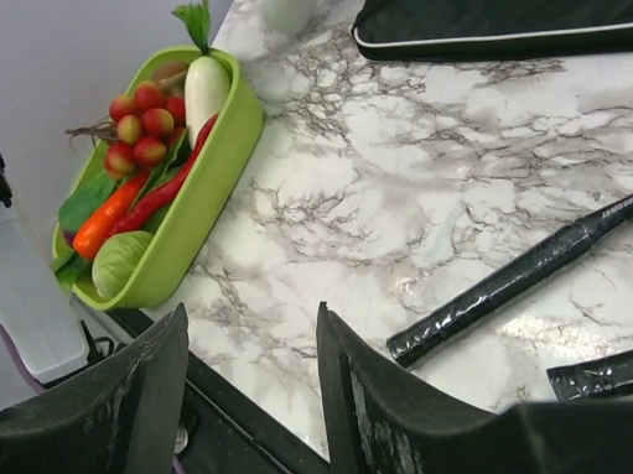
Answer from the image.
Question: Suppose a fan blew on the tube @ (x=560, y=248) from the side that faces the centre of the picture. Which way would it get pushed, right or left?
Answer: right

Question: Taking the gripper as zero, is the tube's sideways error toward the camera's left or right?
Answer: right

